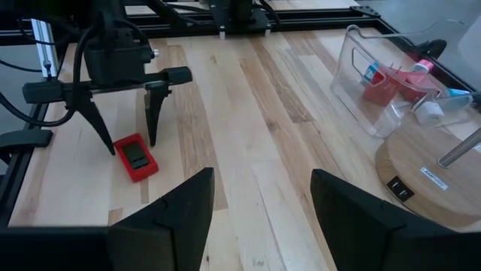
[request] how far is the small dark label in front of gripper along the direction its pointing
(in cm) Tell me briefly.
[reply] 17.1 cm from the fingertips.
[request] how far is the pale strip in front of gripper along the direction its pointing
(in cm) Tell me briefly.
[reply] 17.4 cm from the fingertips.
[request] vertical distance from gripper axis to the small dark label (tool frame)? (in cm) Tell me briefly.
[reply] It's 11.3 cm down.
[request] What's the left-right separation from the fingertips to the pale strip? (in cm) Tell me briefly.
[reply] Looks like 23.4 cm right.
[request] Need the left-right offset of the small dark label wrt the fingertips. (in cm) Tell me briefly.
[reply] Around 18.9 cm right.
